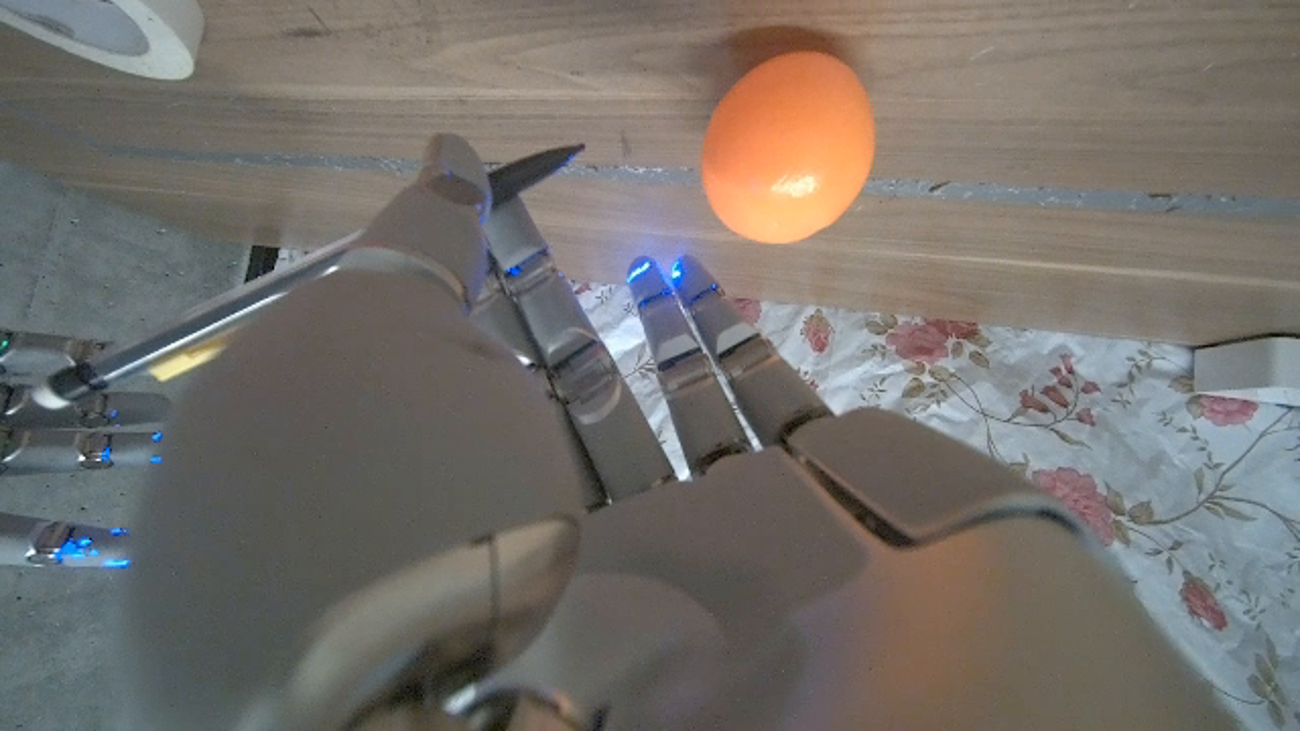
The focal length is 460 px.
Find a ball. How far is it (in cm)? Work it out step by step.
Pixel: (789, 145)
Edges: (703, 146), (874, 146)
Size in pixels = 874 - 703 = 171 px
Physical size ≈ 7.2 cm
Distance = focal length · physical size / size in pixels = 460 · 7.2 / 171 = 19.4 cm
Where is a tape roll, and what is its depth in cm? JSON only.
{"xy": [102, 31], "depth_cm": 24.5}
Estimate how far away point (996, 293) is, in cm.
41.9
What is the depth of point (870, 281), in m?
0.44
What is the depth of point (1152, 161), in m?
0.23
